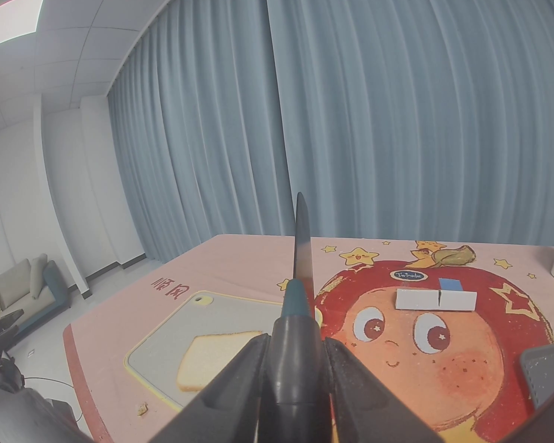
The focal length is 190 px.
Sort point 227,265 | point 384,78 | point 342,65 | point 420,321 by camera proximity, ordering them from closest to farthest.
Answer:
1. point 420,321
2. point 227,265
3. point 384,78
4. point 342,65

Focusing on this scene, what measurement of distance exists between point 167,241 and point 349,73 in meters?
2.406

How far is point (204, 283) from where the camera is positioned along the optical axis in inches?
15.64

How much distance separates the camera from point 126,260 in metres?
2.832

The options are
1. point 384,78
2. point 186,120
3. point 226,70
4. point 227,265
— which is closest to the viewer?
point 227,265

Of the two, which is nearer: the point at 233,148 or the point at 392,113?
the point at 392,113

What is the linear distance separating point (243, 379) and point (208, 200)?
62.93 inches

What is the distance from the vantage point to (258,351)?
0.071 metres

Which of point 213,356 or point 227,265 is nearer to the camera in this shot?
point 213,356

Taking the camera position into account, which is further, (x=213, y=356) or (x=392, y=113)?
(x=392, y=113)

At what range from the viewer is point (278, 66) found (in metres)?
0.852

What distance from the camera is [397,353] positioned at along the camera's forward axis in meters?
0.159

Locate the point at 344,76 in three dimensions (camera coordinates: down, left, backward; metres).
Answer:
(-0.702, -0.302, -0.778)

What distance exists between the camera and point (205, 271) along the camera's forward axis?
0.455m

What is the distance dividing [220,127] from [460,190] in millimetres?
1362

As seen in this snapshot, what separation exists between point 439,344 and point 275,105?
1130 mm

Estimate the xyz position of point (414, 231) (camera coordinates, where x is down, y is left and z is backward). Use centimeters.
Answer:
(3.5, -63.6, -76.8)

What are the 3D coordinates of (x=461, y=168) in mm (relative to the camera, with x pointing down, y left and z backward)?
(-238, -743, -576)

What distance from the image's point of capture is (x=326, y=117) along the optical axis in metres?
0.840

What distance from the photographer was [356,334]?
0.661 ft

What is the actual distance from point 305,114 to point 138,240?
3.319 metres

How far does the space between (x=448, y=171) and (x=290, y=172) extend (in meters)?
0.740

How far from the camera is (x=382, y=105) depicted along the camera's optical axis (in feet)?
2.281
